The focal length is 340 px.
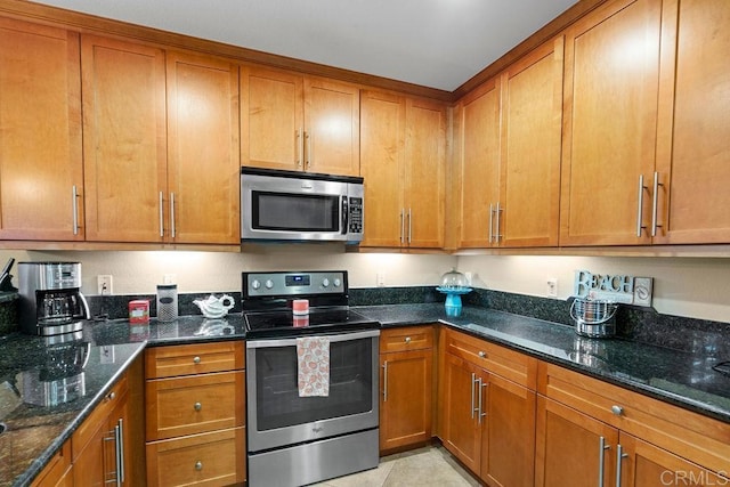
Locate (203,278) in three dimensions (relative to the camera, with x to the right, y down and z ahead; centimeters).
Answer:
(-109, 24, 228)

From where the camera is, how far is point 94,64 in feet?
5.86

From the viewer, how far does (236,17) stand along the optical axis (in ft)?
5.65

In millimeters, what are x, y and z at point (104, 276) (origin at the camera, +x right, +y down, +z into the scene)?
(-1614, 205, 2092)

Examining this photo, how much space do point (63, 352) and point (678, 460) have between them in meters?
2.30

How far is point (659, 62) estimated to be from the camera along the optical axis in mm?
1324

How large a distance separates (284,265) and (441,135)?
1537 millimetres

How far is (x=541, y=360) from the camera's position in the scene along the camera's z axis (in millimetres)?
1521

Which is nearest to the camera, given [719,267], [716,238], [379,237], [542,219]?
[716,238]

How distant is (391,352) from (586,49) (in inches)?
75.8

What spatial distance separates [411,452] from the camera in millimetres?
2289

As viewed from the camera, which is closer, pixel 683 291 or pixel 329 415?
pixel 683 291

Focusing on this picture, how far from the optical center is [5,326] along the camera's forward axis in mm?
1668

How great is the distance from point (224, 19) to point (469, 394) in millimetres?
2457

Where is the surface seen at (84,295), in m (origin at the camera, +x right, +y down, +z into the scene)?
(-1.70, 0.32, 2.05)

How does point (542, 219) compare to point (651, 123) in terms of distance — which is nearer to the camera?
point (651, 123)

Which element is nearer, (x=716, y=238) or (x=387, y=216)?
(x=716, y=238)

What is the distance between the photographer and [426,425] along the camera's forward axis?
2260 millimetres

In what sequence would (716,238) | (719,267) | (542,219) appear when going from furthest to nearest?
(542,219), (719,267), (716,238)

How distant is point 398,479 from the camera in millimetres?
2018

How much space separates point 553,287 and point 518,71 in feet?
4.40

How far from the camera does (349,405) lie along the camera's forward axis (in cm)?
203

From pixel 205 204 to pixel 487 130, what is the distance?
1.85 meters
